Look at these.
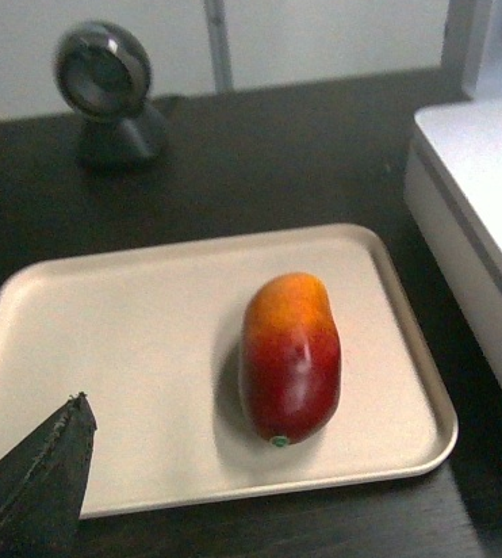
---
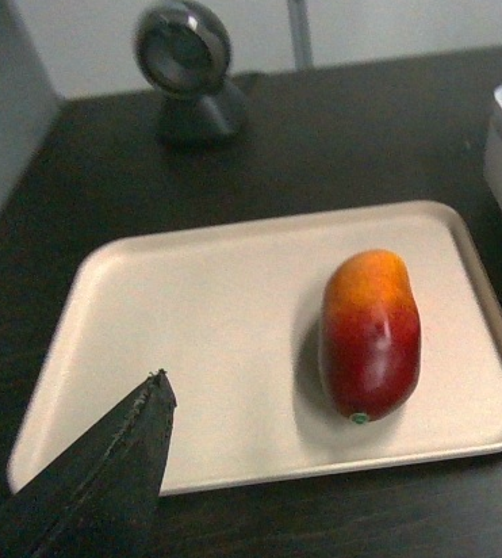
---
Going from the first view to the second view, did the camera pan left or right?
left
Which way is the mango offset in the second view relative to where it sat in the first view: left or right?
right
